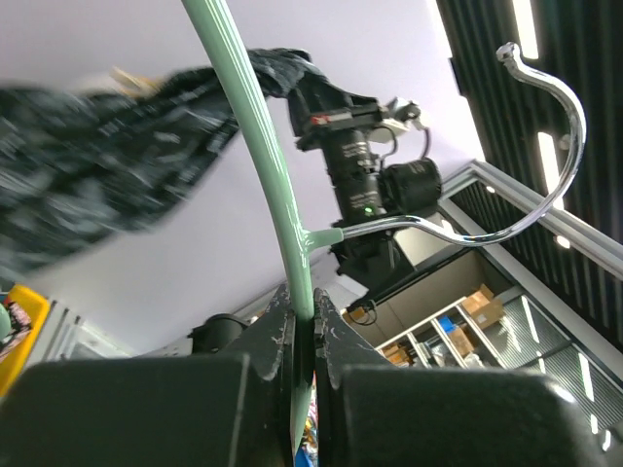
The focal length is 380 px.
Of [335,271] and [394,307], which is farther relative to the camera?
[394,307]

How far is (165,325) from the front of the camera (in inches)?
35.80

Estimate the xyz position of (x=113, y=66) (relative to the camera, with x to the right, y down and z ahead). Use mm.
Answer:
(-317, -271, 596)

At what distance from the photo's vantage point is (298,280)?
4.11 inches

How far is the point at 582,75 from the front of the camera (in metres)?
2.116

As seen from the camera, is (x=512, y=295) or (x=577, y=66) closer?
(x=577, y=66)

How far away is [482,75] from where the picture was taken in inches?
120.38

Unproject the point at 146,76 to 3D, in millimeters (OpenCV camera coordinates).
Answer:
(-272, -263, 614)

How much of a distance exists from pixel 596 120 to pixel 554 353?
2.776 m

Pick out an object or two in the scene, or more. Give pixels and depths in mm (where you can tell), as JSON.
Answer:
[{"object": "metal hook", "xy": [576, 125]}, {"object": "bar", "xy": [255, 146], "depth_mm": 89}]

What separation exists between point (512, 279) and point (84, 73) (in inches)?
184.30

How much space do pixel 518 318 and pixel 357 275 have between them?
15.072 ft

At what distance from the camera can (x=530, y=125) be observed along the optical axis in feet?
9.249

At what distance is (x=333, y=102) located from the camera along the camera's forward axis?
431 millimetres

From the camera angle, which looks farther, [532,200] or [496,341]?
[496,341]

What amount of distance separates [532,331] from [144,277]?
4.472m

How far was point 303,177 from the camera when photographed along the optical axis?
0.784m

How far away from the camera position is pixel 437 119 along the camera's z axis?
0.786m
